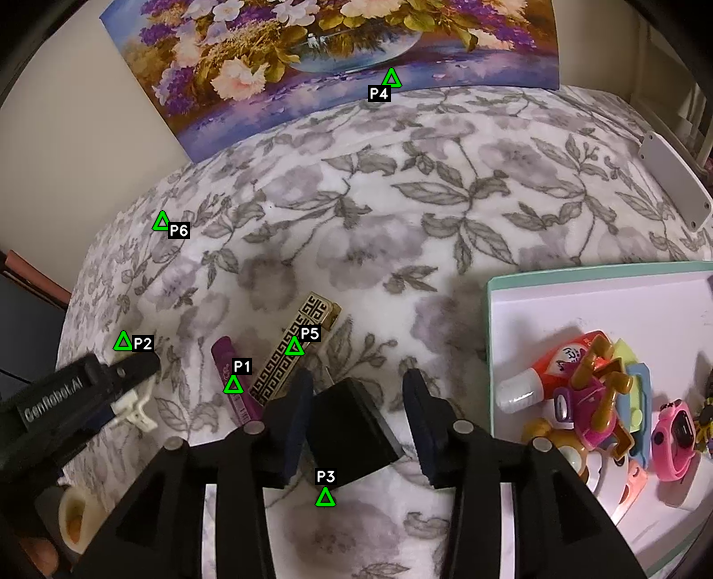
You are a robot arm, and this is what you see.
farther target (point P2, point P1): point P2
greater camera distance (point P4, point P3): point P4
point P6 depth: 0.327 meters
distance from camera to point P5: 0.166 meters
